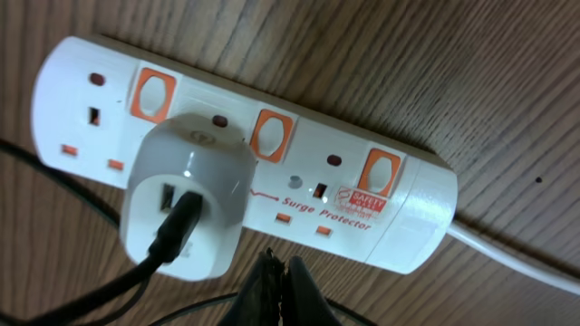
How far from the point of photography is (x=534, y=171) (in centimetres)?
16.4

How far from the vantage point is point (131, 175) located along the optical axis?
0.113m

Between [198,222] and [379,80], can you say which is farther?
[379,80]

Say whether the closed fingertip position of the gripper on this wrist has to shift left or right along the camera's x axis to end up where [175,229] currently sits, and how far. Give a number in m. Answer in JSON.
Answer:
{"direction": "left", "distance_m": 0.035}

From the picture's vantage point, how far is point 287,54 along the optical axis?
0.468ft

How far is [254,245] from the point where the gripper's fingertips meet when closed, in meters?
0.105

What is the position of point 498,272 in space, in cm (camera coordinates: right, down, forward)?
(14.3, 7.5, 19.6)

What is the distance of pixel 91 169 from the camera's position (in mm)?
145

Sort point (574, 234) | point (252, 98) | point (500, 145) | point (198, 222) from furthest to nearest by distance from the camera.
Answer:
point (574, 234) > point (500, 145) > point (252, 98) > point (198, 222)

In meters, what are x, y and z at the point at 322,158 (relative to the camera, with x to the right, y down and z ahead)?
(0.016, -0.001, 0.139)

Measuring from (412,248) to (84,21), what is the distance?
20.2 cm

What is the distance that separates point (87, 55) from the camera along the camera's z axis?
0.409 ft

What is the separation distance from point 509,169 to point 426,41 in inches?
3.52

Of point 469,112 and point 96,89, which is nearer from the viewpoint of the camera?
point 96,89

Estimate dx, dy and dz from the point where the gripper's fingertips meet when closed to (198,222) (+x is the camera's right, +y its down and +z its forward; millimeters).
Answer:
(-34, -11, 18)

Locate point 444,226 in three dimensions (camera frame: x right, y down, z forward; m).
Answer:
(0.081, 0.034, 0.150)

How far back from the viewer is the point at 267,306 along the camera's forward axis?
6.2cm

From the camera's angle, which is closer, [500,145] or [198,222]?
[198,222]

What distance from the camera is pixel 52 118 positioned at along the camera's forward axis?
0.443 ft

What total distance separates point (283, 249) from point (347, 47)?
0.130 meters

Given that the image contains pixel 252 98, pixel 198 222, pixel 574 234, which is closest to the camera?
pixel 198 222

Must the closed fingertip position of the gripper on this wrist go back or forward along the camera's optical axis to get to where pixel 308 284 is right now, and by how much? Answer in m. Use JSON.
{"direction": "back", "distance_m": 0.023}

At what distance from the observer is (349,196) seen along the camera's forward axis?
0.476ft

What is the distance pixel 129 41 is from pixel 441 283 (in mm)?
242

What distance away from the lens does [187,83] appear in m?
0.130

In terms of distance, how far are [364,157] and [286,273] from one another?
0.252ft

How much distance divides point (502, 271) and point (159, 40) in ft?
0.825
